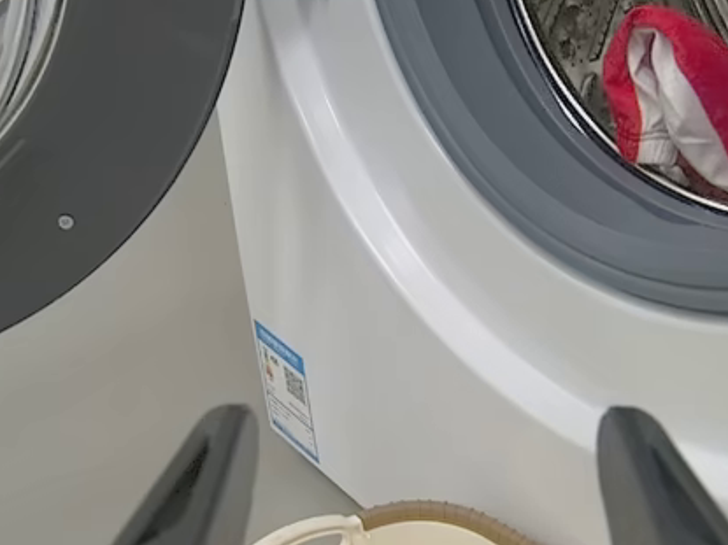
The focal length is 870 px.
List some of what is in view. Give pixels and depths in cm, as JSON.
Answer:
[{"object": "basket", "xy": [400, 519], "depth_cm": 49.4}]

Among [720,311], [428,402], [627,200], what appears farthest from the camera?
[428,402]

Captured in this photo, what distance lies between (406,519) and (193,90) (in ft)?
0.882

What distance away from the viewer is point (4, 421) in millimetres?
789

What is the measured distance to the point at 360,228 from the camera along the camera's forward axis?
19.92 inches

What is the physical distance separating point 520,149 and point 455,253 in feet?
0.231

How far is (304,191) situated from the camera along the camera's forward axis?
1.766ft

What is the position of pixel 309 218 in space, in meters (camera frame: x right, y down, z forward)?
(-0.034, -0.033, 0.546)

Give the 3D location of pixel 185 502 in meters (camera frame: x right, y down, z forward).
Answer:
(-0.019, 0.025, 0.091)

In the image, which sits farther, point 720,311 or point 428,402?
point 428,402

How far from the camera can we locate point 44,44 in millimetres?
418

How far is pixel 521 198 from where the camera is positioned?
0.421 m

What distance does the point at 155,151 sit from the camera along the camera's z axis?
47.8cm

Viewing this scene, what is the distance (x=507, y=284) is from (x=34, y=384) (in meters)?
0.550

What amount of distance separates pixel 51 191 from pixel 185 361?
1.319ft

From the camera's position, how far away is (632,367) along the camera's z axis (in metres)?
0.399

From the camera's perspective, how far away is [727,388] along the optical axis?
1.178ft
